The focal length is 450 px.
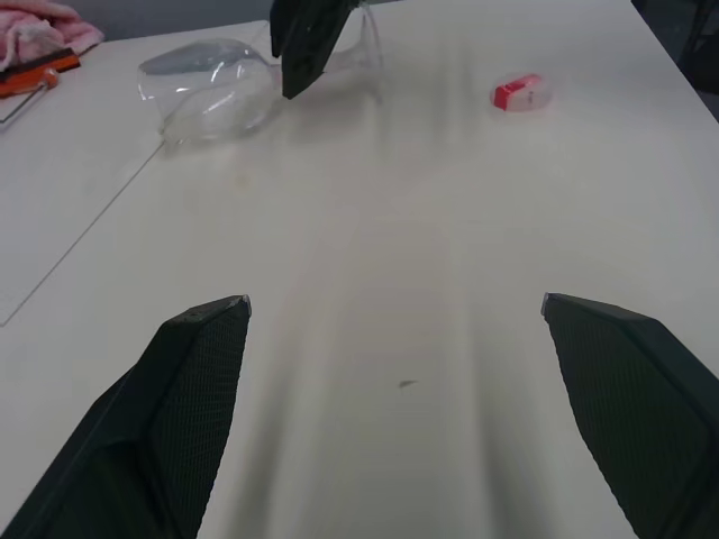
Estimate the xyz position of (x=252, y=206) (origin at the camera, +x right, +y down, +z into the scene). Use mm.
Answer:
(-72, -45, 297)

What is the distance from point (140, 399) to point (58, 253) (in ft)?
0.962

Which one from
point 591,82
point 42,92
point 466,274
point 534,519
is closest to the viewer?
point 534,519

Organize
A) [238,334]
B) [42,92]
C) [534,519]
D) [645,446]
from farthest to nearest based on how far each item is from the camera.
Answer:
[42,92] > [534,519] > [238,334] > [645,446]

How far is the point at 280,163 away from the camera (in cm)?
32.7

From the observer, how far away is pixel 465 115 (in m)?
0.325

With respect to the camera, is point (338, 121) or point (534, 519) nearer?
point (534, 519)

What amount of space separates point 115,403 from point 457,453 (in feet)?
0.428

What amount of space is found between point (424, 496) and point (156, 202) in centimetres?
27.2

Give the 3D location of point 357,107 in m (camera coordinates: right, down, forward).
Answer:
(-0.001, -0.137, 0.364)

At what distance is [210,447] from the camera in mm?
77

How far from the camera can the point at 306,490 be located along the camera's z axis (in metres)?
0.162

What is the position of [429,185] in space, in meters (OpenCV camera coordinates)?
(0.044, -0.054, 0.276)

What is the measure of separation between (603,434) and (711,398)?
2.3 cm

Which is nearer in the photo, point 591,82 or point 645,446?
point 645,446

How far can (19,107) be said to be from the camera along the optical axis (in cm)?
51.8

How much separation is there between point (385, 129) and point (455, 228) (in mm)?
126

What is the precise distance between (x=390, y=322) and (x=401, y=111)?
0.205 metres

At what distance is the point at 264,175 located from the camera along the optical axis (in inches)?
12.60

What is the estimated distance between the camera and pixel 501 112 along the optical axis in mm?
318

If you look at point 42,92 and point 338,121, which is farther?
point 42,92

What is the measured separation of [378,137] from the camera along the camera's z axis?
32.7 cm

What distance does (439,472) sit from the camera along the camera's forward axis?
0.517 feet
